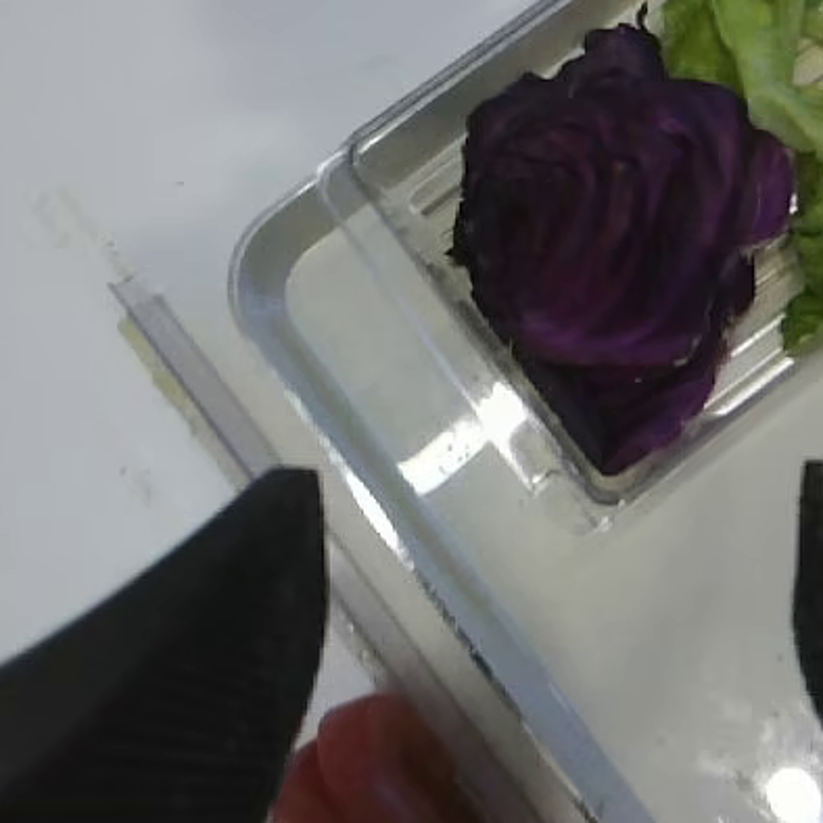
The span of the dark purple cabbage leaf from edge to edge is 101 millimeters.
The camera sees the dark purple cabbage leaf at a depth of 296 millimeters.
